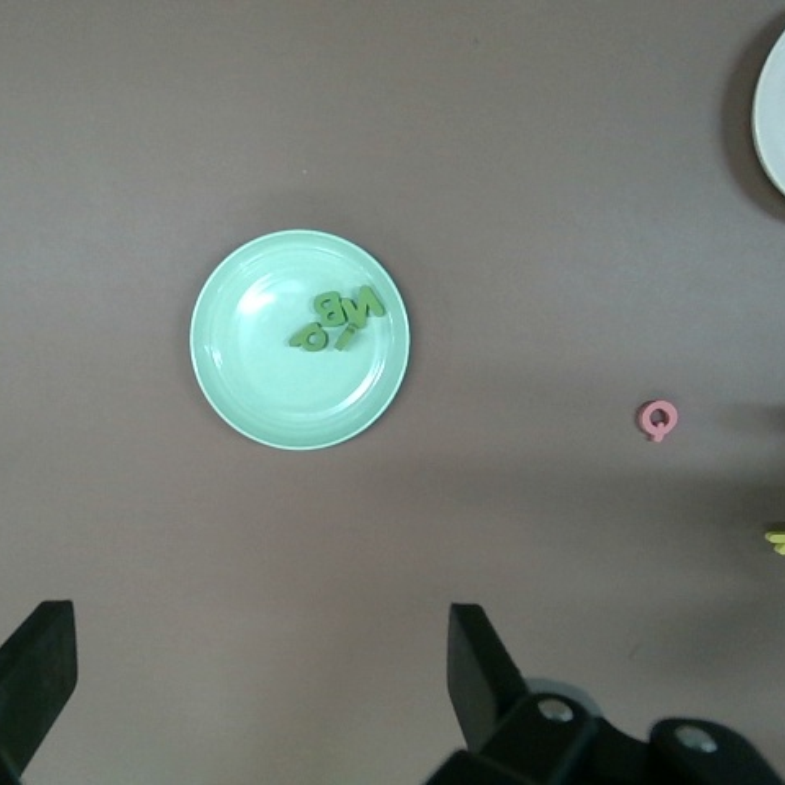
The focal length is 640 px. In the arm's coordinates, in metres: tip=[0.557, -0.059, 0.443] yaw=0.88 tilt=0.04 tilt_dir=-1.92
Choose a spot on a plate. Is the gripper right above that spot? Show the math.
Plate: pixel (313, 393)
Going straight down, the gripper lands at: (310, 417)
Offset right in the image ≈ 0.004 m
Offset up in the image ≈ 0.022 m
Image right, in the arm's axes = (cos(yaw), sin(yaw)) = (cos(0.88), sin(0.88)) = (0.637, 0.771)
Image up, in the arm's axes = (-sin(yaw), cos(yaw)) = (-0.771, 0.637)
Move = offset right × image right + offset up × image up = 0.004 × (0.637, 0.771) + 0.022 × (-0.771, 0.637) = (-0.014, 0.017) m
New position = tip + move = (0.557, -0.059) + (-0.014, 0.017) = (0.543, -0.042) m
Distance to move = √((-0.014)² + 0.017²) = 0.022 m
Lined up (within 0.02 m)? 0.022 ≥ 0.02, so no
